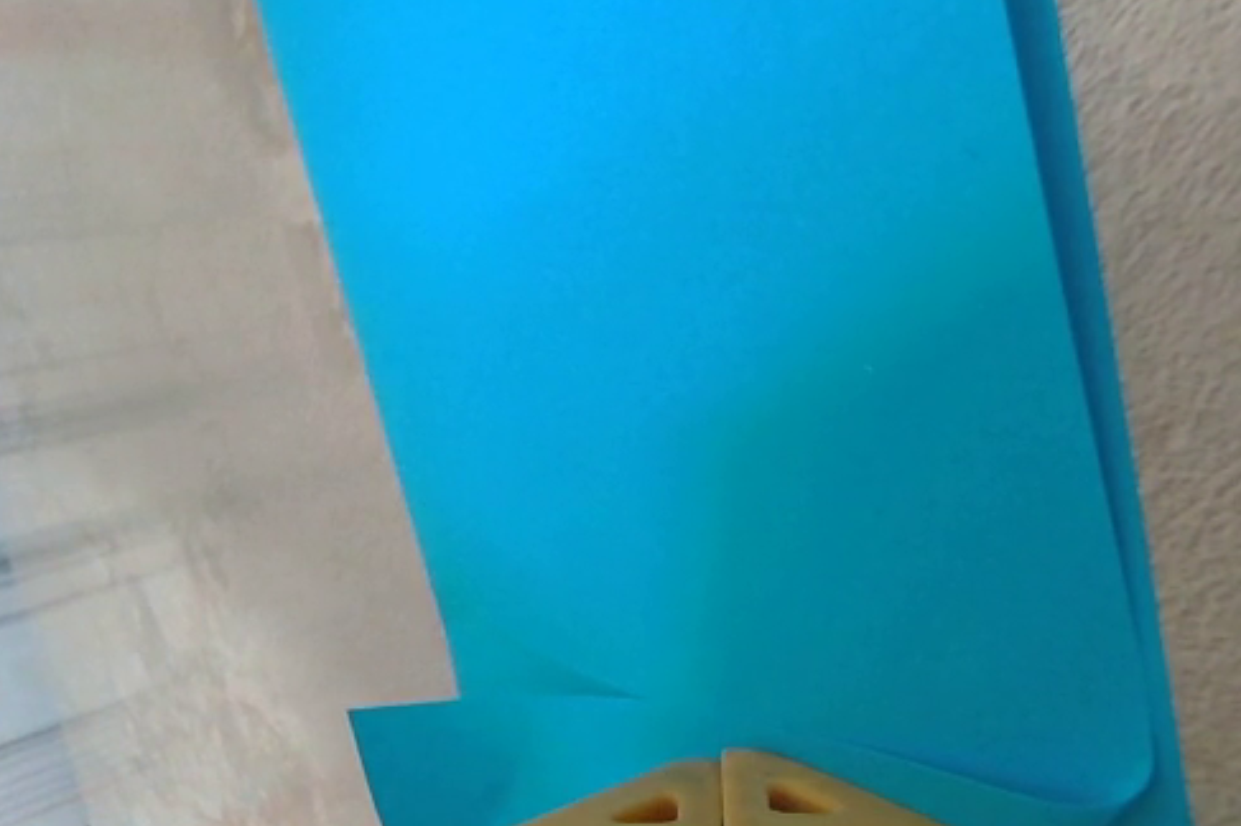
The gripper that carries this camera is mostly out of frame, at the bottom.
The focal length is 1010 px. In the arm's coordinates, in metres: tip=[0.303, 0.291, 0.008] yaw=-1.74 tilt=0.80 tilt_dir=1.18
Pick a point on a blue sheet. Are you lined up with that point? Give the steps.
Blue sheet: pixel (671, 126)
Going straight down, the gripper lands at: (740, 797)
Gap right in the image ≈ -0.006 m
Gap up in the image ≈ 0.060 m
Image right, in the arm's axes = (cos(yaw), sin(yaw)) = (cos(-1.74), sin(-1.74)) = (-0.168, -0.986)
Image up, in the arm's axes = (-sin(yaw), cos(yaw)) = (0.986, -0.168)
Move = gap right * image right + gap up * image up = -0.006 * (-0.168, -0.986) + 0.060 * (0.986, -0.168) = (0.060, -0.004) m
New position = tip + move = (0.303, 0.291) + (0.060, -0.004) = (0.363, 0.287) m
Distance to move = sqrt(0.060^2 + (-0.004)^2) = 0.060 m
Lined up (within 0.02 m)? 0.060 >= 0.02, so no
